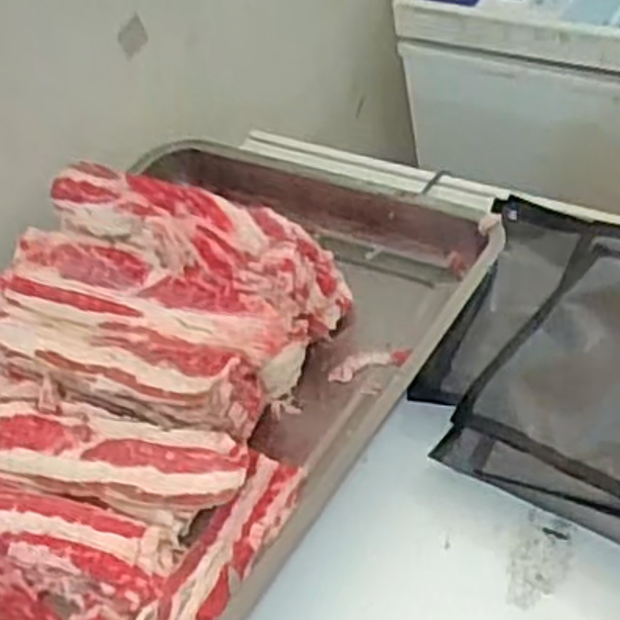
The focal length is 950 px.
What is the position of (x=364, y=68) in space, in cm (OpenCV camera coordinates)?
(6.3, -26.2, 111.0)

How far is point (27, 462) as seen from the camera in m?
0.66

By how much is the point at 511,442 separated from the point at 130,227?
1.031ft

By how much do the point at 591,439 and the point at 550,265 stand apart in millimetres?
166

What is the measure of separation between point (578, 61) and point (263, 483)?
1.853ft

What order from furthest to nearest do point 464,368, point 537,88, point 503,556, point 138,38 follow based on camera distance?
point 537,88 → point 138,38 → point 464,368 → point 503,556

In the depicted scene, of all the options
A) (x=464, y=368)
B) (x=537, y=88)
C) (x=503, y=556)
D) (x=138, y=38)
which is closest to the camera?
(x=503, y=556)

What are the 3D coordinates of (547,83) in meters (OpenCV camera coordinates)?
(0.245, -0.228, 1.005)

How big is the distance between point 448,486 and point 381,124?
2.148 feet

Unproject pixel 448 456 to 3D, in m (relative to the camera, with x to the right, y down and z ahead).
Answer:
(0.091, 0.096, 0.613)

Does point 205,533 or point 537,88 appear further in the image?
point 537,88

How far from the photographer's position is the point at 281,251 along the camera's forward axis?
0.68 meters

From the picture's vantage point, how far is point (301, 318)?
68.6 centimetres

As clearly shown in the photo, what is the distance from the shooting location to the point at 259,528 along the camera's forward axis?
2.011ft

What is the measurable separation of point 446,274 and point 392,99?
1.417 ft

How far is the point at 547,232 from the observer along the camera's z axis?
2.377 ft

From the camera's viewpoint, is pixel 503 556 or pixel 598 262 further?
pixel 598 262

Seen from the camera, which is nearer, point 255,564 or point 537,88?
point 255,564

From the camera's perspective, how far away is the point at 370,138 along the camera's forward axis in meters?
1.19

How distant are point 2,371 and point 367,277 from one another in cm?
28.3

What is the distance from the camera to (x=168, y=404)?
64.9 cm

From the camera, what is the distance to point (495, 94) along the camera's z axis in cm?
105.8

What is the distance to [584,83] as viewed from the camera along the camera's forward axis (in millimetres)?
977
